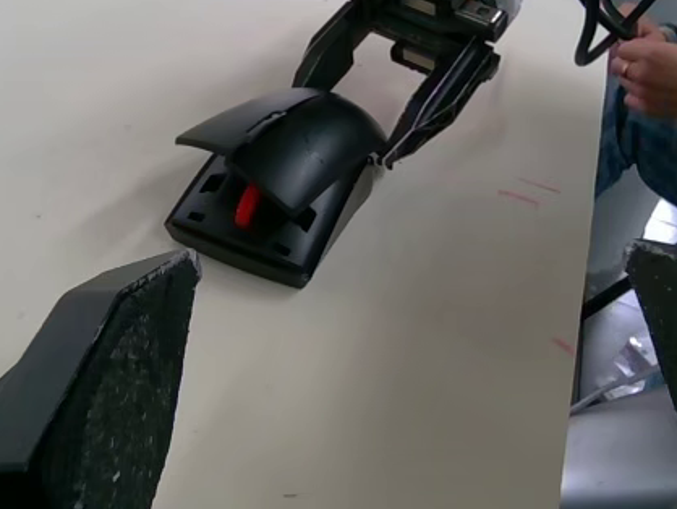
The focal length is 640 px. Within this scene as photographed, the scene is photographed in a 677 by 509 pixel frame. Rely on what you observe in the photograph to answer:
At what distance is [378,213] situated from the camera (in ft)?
0.895

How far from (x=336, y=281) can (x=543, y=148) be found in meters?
0.182

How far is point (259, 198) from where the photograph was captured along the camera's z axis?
0.233m

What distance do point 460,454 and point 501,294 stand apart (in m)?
0.080

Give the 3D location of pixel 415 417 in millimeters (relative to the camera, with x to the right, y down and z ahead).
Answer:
(23, 48, 192)

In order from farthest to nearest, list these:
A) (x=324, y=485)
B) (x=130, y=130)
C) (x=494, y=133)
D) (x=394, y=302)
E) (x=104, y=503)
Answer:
(x=494, y=133)
(x=130, y=130)
(x=394, y=302)
(x=324, y=485)
(x=104, y=503)

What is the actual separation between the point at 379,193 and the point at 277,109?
64 mm

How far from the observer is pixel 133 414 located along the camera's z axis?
3.04 inches

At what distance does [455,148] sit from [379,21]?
77mm

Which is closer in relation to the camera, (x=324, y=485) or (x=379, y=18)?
(x=324, y=485)

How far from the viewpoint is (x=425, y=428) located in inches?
7.45

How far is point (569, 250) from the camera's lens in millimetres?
280

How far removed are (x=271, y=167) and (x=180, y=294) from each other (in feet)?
0.439

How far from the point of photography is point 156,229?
23.6cm

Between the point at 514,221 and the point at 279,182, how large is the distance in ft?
0.399

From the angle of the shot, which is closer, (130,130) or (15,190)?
(15,190)

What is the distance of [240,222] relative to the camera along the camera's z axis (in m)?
0.228

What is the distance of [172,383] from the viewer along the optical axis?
0.306 feet

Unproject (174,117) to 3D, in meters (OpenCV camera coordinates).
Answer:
(-0.078, -0.065, 0.300)

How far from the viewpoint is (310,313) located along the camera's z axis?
0.218 m

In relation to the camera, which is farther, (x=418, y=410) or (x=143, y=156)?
(x=143, y=156)

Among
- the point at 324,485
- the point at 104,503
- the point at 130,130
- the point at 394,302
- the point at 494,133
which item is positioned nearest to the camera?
the point at 104,503

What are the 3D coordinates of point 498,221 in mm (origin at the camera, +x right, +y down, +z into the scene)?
(73, -15, 287)
